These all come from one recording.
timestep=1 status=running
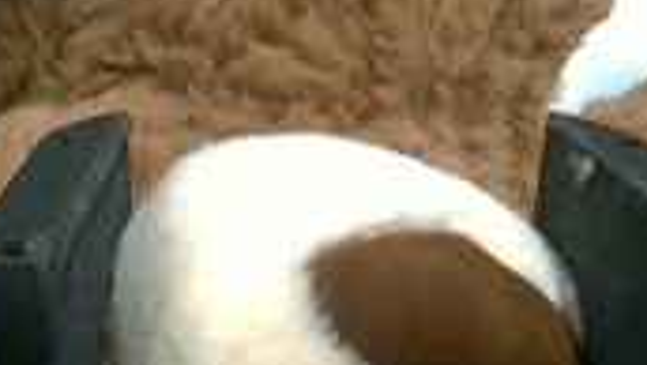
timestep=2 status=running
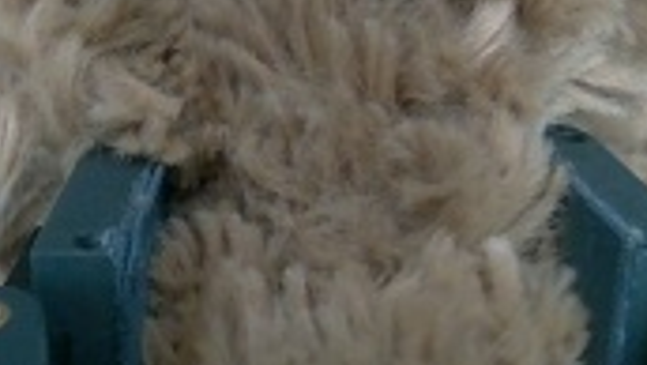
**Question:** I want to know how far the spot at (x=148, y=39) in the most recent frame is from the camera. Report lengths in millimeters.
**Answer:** Estimated at 96 millimeters.

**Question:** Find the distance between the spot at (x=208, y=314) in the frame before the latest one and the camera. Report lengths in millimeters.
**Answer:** It's roughly 81 millimeters from the lens.

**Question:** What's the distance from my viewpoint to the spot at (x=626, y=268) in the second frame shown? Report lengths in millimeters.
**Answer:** Approximately 78 millimeters.

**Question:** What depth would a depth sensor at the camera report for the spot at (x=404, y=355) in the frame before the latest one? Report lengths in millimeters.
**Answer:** The spot at (x=404, y=355) in the frame before the latest one sits about 80 millimeters away.

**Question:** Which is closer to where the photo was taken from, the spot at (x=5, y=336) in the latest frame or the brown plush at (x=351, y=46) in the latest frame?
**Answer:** Closer: the spot at (x=5, y=336) in the latest frame

